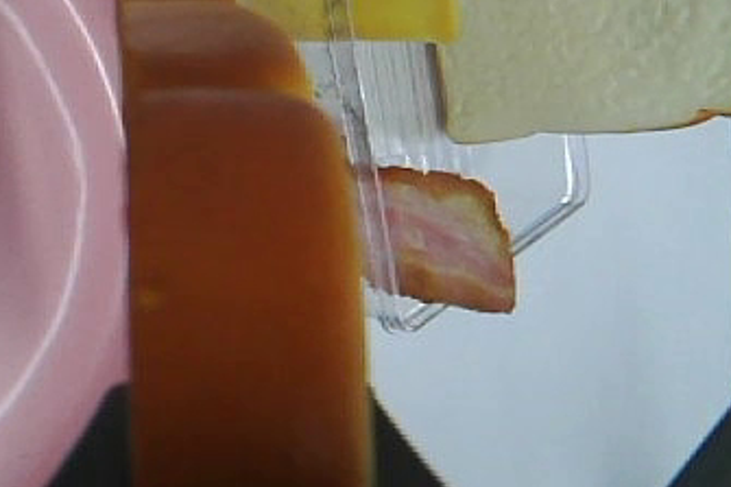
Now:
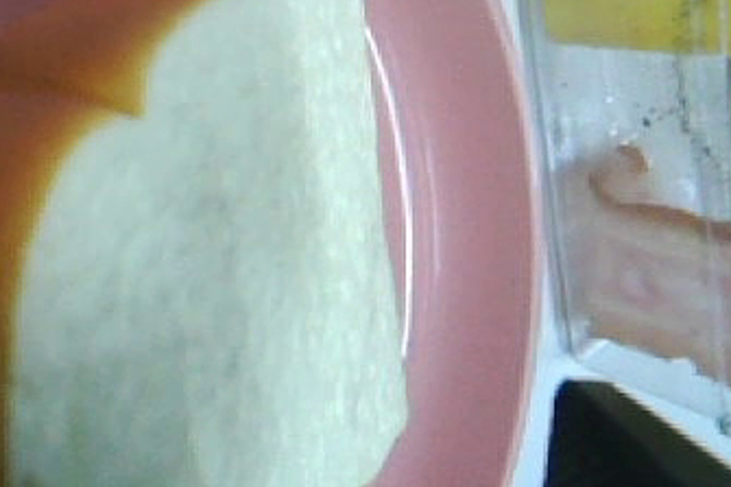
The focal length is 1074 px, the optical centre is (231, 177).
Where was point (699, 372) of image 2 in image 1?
[369, 285]
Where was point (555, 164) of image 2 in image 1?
hidden
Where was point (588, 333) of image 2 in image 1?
hidden
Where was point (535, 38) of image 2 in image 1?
hidden
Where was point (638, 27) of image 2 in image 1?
[304, 23]
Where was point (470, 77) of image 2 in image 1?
hidden
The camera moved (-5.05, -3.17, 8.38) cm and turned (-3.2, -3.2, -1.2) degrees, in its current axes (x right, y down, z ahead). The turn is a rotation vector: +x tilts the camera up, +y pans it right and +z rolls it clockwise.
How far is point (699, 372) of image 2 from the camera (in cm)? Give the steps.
Same point in image 1: (369, 285)
Lens distortion: small
Without the rotation = (369, 285) rotated by (3.2, 3.2, 1.2) degrees = (428, 229)
Shift in x = 428 - 699 = -271 px
Pixels from centre = 428 - 231 = 197 px
Depth = (focal length × move right - pixels from centre × move ahead) / shift = (1074 × (-5.05) - 197 × 8.38) / (-271) = (-5423.7 - 1650.86) / (-271) = -7074.56 / (-271) = 26.1 cm
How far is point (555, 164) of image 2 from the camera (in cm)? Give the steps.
Same point in image 1: hidden, so can't triangulate
Depth by eye ≈ 28.4 cm
